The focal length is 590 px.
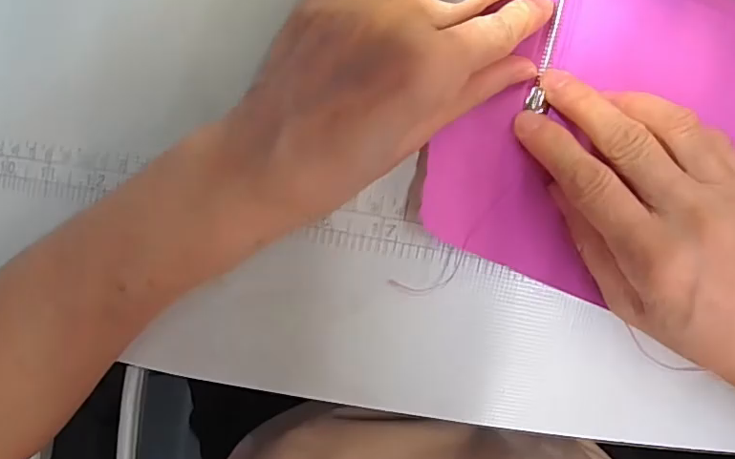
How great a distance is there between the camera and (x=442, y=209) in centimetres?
22.6

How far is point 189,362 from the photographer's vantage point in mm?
239

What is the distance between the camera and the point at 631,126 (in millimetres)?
193

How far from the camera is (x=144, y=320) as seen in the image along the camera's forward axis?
20.6 centimetres

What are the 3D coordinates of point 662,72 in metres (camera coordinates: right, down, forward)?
(0.120, -0.070, 0.221)

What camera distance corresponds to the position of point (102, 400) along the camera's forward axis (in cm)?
81.9

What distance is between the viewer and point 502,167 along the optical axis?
229mm

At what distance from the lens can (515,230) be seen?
232mm

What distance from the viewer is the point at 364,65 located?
6.84 inches

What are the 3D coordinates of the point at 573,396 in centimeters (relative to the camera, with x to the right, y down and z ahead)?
(8.9, 7.3, 23.9)

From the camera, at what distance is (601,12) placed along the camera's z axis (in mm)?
221
